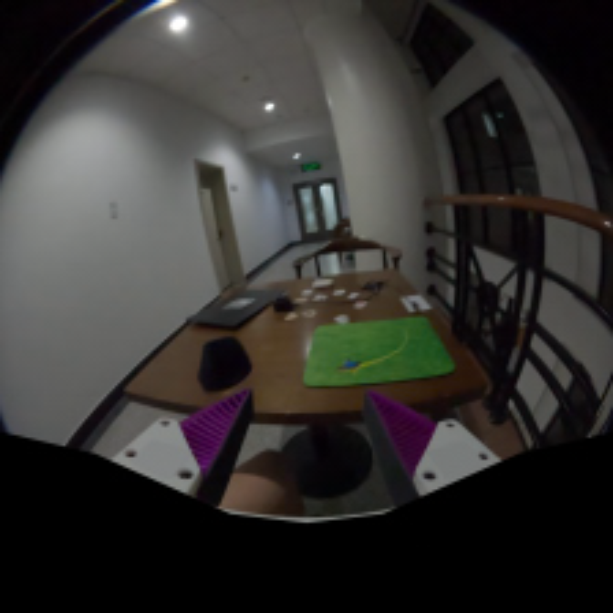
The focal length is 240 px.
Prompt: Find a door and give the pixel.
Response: (x=220, y=214)

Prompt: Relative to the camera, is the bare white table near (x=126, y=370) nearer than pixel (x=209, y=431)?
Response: This photo doesn't show any bare white table.

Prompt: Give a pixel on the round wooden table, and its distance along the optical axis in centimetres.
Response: I can't spot any round wooden table.

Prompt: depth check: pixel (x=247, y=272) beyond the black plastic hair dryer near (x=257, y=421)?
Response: I can't tell, because I don't see any black plastic hair dryer.

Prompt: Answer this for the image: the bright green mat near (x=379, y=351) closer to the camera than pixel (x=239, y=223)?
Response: Yes.

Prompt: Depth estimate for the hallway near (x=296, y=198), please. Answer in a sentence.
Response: The camera sees the hallway near (x=296, y=198) at a depth of 658 cm.

